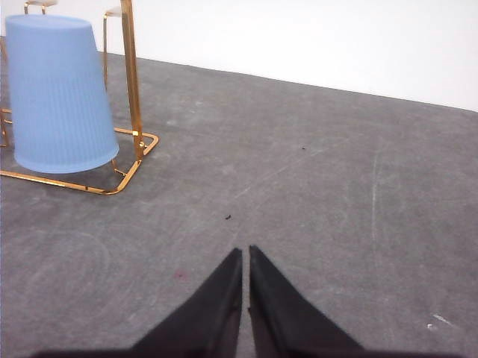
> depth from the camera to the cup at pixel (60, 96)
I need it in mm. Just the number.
248
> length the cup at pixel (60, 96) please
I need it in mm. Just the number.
117
